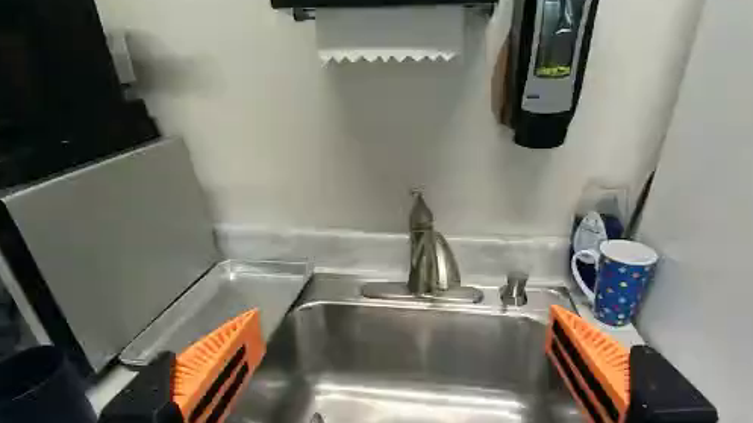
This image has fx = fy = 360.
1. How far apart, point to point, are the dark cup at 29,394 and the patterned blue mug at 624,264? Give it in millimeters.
804 mm
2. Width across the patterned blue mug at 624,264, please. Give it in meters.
0.139 m
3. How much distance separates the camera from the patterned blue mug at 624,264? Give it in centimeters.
60.8 cm
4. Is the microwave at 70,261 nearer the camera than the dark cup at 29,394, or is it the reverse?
the dark cup
